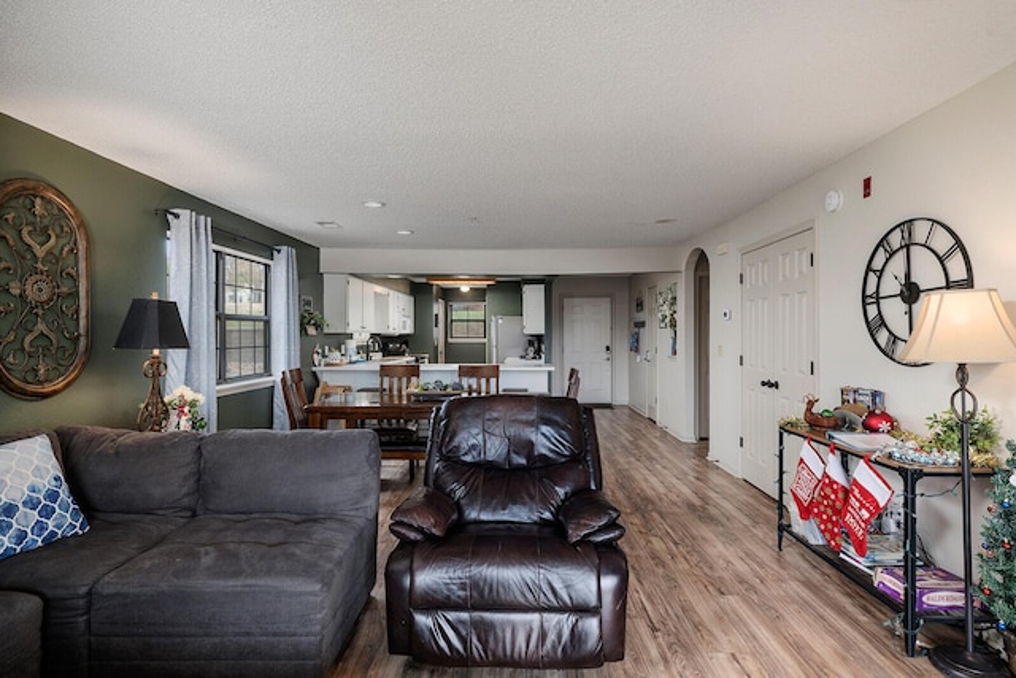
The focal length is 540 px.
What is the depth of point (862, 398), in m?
3.129
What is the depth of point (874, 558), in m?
2.578
